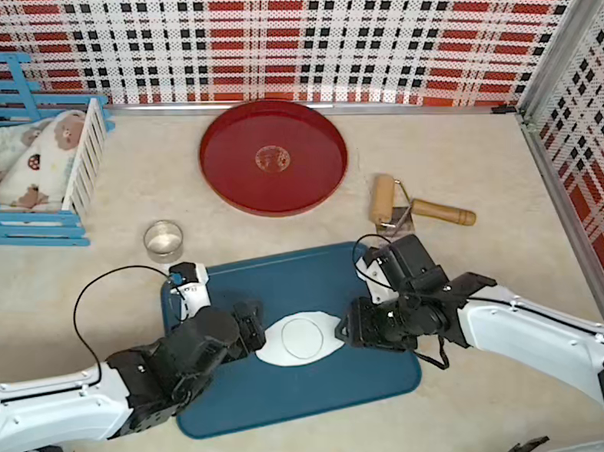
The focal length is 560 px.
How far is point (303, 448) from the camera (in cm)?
81.0
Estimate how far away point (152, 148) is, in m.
1.172
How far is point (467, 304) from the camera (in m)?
0.622
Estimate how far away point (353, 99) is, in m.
1.275
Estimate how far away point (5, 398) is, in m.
0.492
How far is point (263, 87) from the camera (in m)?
1.274
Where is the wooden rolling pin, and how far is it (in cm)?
(391, 205), 105.3 cm
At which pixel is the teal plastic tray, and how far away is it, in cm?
(168, 313), 93.4 cm
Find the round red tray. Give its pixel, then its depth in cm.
(282, 158), 114.3 cm
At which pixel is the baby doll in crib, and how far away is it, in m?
(27, 164), 1.058 m
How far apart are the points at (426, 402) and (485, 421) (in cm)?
8.6
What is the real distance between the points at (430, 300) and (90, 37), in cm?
84.5
